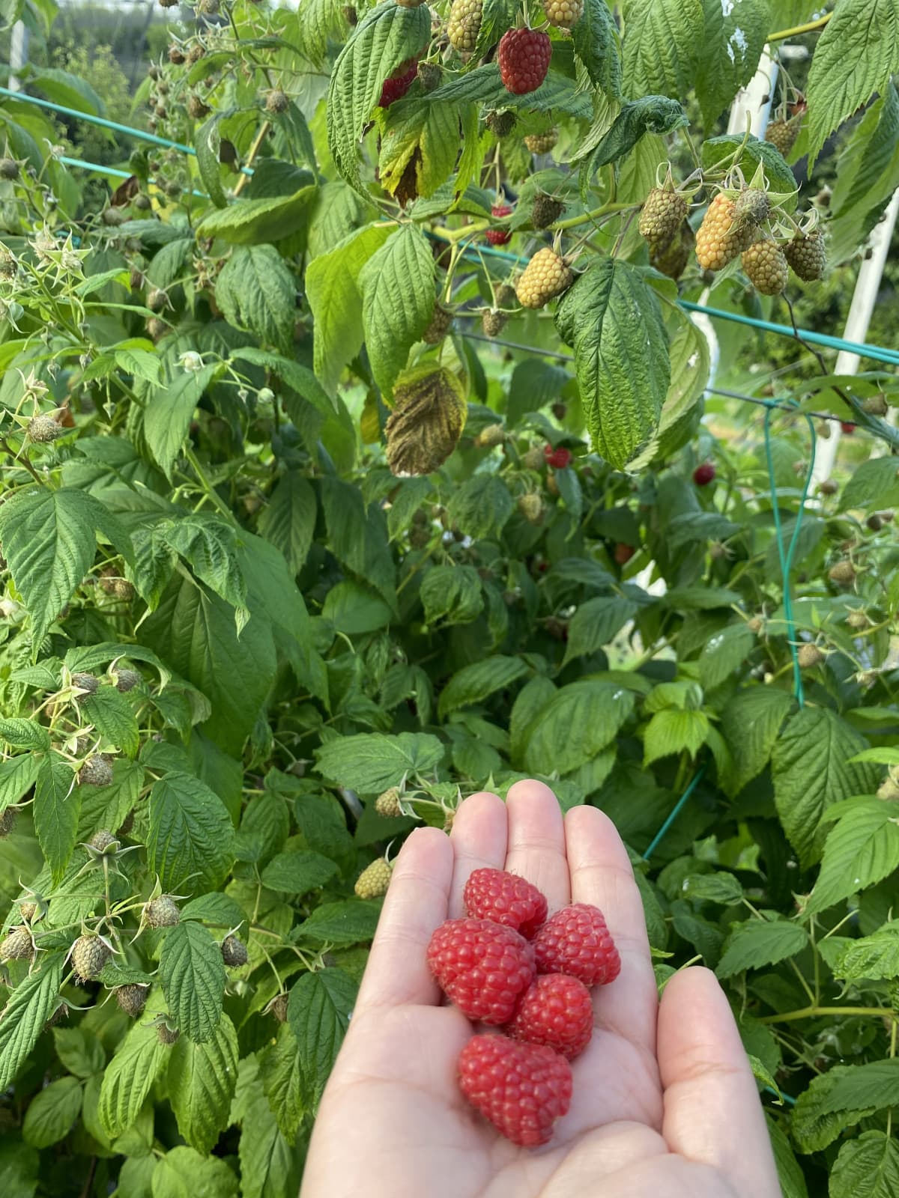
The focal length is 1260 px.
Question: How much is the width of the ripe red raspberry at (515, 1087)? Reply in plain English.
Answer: Roughly 2.2 centimeters.

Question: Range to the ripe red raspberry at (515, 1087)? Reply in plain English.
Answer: 23.2 centimeters or so.

